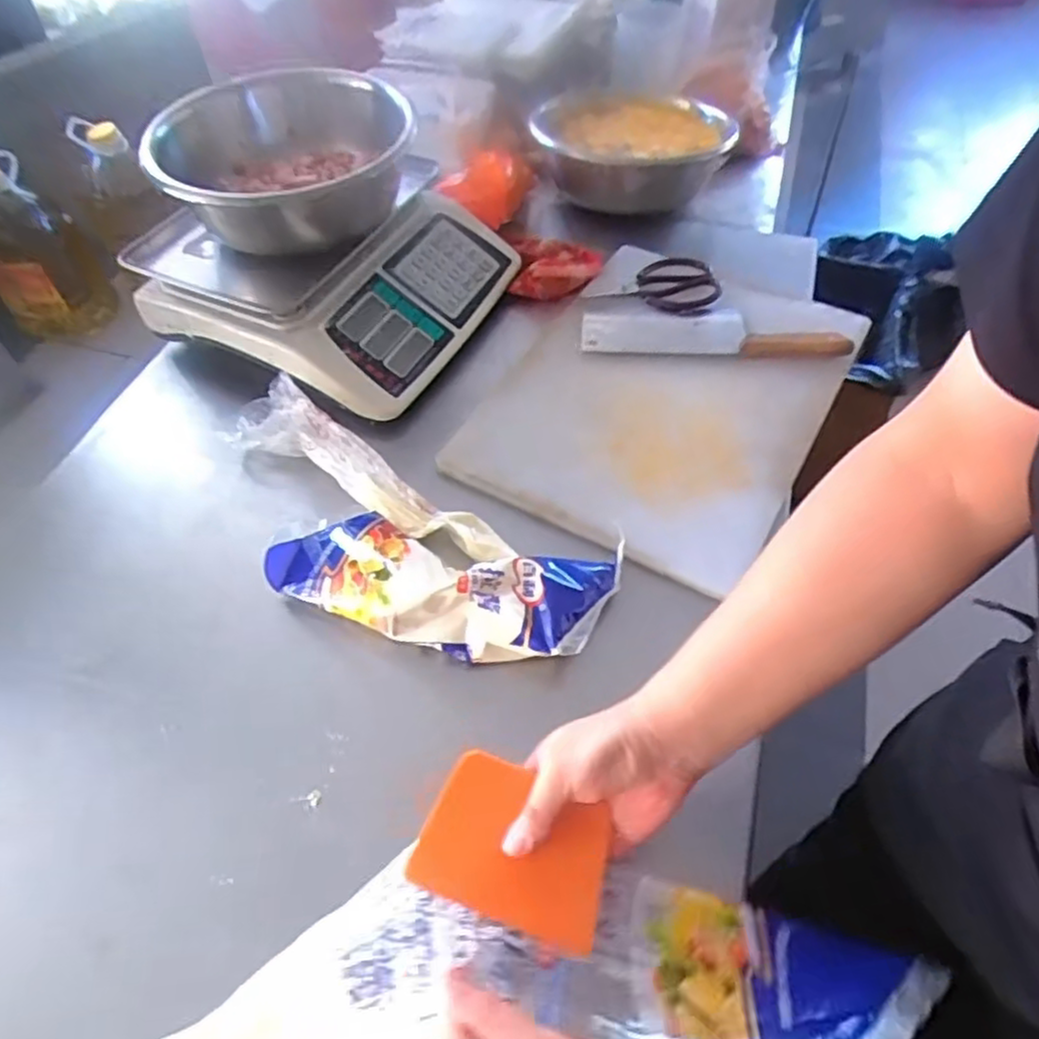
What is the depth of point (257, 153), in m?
0.741
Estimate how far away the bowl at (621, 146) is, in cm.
104.8
